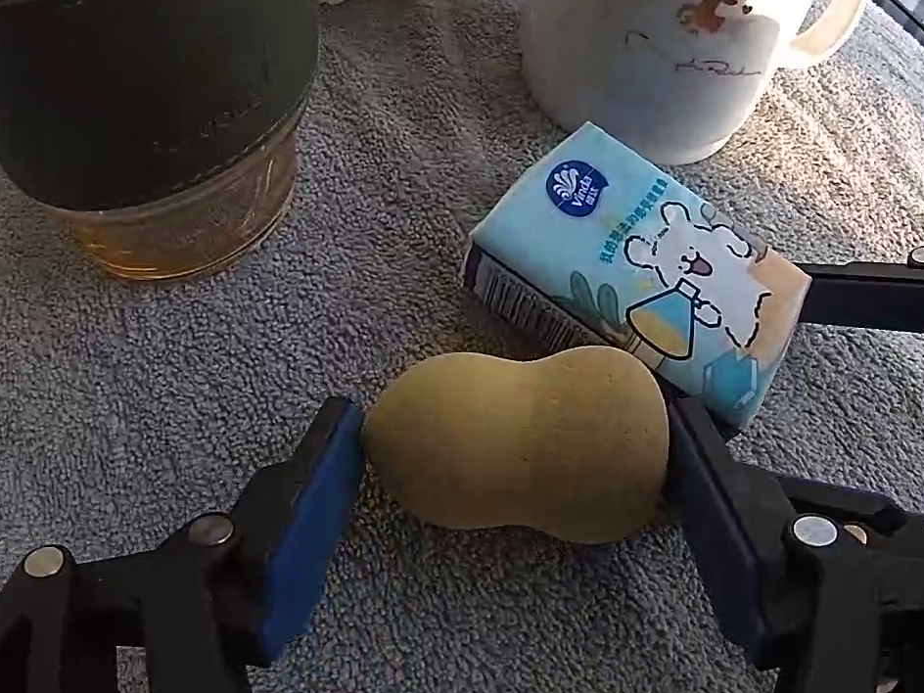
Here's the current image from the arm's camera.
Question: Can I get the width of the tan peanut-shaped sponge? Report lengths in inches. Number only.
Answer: 1.2

